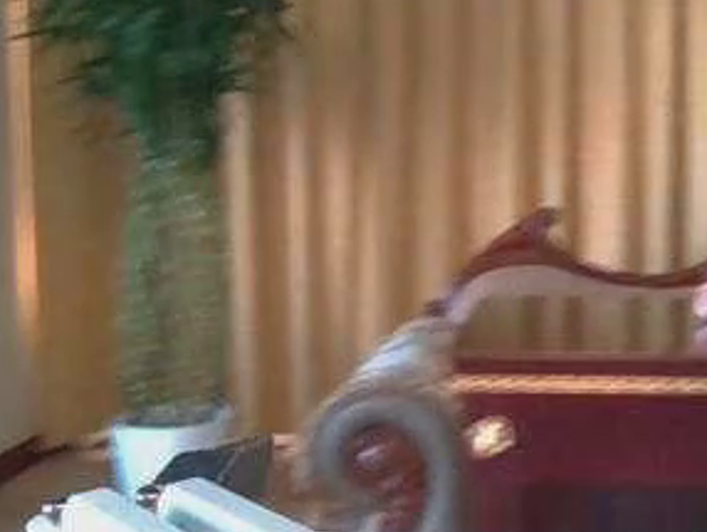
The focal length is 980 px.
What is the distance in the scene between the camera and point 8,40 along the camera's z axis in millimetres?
3359

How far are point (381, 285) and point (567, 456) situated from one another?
220.7 centimetres

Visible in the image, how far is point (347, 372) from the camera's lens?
10.821 ft

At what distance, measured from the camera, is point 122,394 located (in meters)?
2.747

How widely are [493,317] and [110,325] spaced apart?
2424mm

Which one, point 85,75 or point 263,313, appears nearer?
point 85,75

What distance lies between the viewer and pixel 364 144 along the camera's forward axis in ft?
10.724

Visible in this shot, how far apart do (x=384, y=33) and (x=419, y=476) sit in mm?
1812

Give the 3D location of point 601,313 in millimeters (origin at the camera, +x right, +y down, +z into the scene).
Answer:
(347, 65, 1332)

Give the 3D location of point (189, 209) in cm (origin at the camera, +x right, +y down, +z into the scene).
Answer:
(-44.2, -15.7, 271.2)

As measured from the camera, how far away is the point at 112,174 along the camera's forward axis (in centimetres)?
341.9

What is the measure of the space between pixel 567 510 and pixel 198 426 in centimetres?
170.2

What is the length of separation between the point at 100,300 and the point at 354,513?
73.68 inches

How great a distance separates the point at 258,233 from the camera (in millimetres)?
3364

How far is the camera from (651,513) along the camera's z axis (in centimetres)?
109.9

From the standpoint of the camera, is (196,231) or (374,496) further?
(196,231)

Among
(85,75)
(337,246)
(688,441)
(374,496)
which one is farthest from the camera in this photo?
(337,246)

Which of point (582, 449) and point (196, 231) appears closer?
point (582, 449)

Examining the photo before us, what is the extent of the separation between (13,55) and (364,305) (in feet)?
4.773

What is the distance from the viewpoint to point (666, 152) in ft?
10.082

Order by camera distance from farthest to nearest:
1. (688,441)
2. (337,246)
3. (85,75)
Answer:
(337,246) > (85,75) > (688,441)

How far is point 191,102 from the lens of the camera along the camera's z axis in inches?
104.65

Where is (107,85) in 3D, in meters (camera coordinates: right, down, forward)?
(-0.650, -0.484, 2.657)
